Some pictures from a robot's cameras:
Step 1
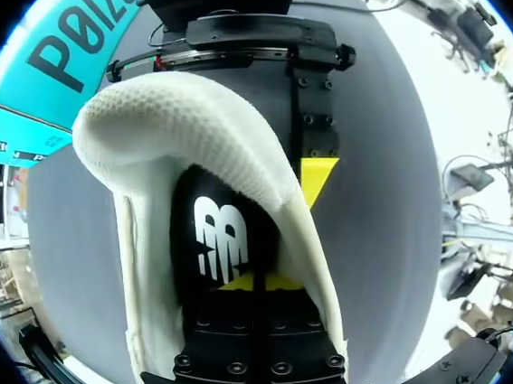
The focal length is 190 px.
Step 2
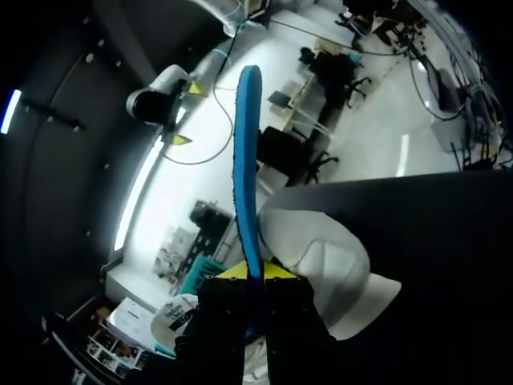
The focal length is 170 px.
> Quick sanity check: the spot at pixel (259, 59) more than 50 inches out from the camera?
Yes.
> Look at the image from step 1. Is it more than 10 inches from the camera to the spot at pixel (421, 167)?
No.
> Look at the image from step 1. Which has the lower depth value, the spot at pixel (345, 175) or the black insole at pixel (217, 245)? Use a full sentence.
Of the spot at pixel (345, 175) and the black insole at pixel (217, 245), the camera is closer to the black insole at pixel (217, 245).
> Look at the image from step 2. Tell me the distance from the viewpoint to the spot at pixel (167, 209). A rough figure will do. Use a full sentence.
Relative to the camera, the spot at pixel (167, 209) sits at a depth of 113 inches.
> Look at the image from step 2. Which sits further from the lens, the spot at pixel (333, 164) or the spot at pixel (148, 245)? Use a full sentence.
Of the spot at pixel (148, 245) and the spot at pixel (333, 164), the more remote from the camera is the spot at pixel (148, 245).
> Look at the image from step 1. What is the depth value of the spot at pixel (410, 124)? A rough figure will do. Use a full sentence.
The scene depth at the spot at pixel (410, 124) is 5 inches.
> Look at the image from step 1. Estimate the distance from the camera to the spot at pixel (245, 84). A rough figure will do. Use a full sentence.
The estimated depth of the spot at pixel (245, 84) from the camera is 6 inches.
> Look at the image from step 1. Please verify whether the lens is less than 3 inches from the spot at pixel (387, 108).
No.
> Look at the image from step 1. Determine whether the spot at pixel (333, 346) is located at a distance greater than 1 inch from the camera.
Yes.
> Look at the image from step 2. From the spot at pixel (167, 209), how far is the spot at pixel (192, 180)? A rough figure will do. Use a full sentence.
The vector from the spot at pixel (167, 209) to the spot at pixel (192, 180) has a length of 30 inches.
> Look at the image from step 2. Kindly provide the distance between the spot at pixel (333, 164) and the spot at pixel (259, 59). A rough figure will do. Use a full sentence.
The real-world distance between the spot at pixel (333, 164) and the spot at pixel (259, 59) is approximately 123 inches.
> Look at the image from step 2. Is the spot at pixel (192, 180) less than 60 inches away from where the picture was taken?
No.
